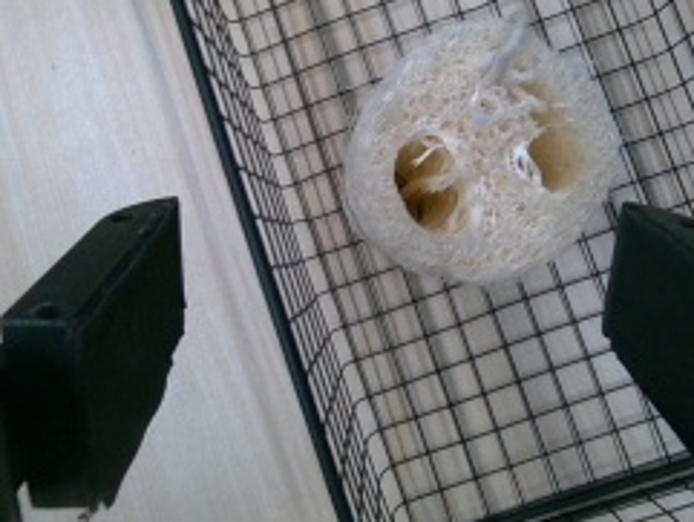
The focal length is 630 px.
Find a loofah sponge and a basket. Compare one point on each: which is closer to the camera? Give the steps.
Loofah sponge: pixel (485, 165), depth ≈ 14.7 cm
Basket: pixel (488, 428), depth ≈ 22.0 cm
Depths: 14.7 < 22.0
Closer: loofah sponge
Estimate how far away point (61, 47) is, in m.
0.241
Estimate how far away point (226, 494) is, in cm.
22.4
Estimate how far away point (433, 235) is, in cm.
14.9
